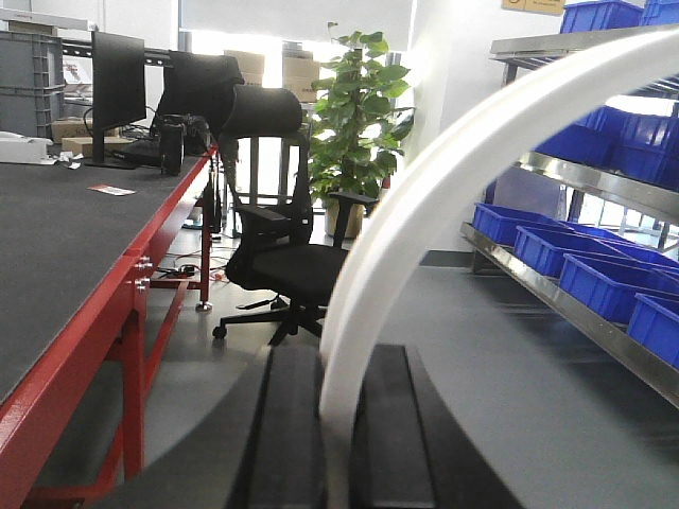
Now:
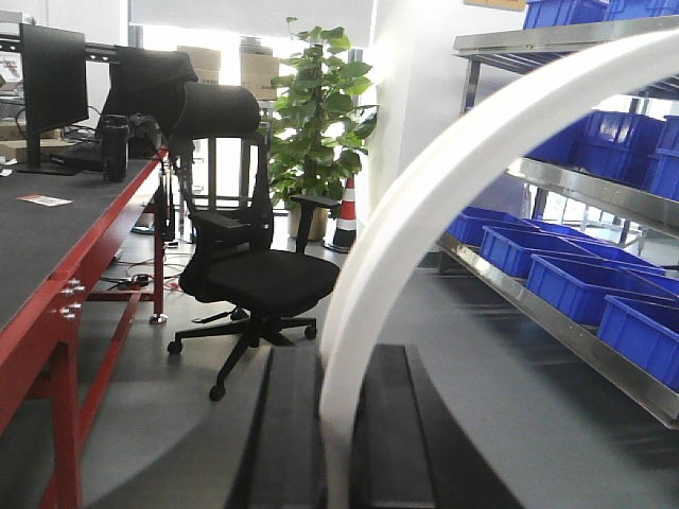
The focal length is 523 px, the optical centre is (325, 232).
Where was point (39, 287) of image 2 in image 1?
[118, 261]
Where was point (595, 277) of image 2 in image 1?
[628, 277]
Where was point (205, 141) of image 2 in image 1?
[248, 140]
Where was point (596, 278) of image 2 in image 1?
[629, 278]
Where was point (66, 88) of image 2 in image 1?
[128, 90]
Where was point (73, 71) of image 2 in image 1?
[134, 75]
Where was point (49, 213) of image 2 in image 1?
[116, 201]
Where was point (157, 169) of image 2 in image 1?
[207, 165]
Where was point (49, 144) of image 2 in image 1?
[111, 141]
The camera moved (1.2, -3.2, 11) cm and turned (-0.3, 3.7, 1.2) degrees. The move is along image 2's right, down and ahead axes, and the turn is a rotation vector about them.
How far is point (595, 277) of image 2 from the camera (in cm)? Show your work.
Match in image 1: (628, 277)
Lens distortion: small
Corrected for the turn = (628, 277) rotated by (0.3, -3.7, -1.2) degrees = (585, 267)
Shift in x = 585 − 595 = -10 px
Pixels from centre = 585 − 325 = 260 px
Depth = (focal length × move right − pixels from centre × move ahead) / shift = (523 × 1.2 − 260 × 11) / (-10) = (627.6 − 2860) / (-10) = -2232.4 / (-10) = 223.2 cm
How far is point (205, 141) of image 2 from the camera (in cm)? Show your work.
Match in image 1: (248, 140)
Lens distortion: small
Corrected for the turn = (248, 140) rotated by (0.3, -3.7, -1.2) degrees = (211, 138)
Shift in x = 211 − 205 = 6 px, too small to triangulate
Depth by eye ≈ 292.0 cm
